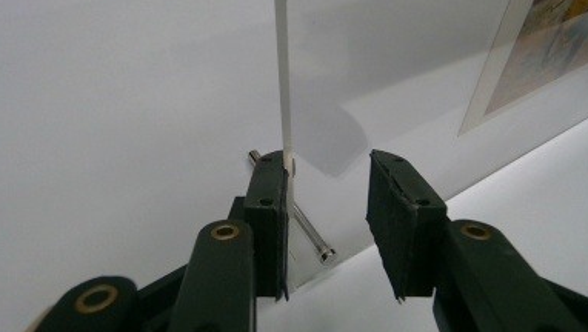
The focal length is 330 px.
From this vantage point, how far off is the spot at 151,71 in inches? 8.0 inches.
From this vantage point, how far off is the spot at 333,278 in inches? 5.6 inches.
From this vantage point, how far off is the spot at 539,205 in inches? 6.9 inches.
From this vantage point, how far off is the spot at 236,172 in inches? 6.6 inches.
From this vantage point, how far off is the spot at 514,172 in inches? 7.3 inches.
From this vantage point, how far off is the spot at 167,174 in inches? 6.5 inches.
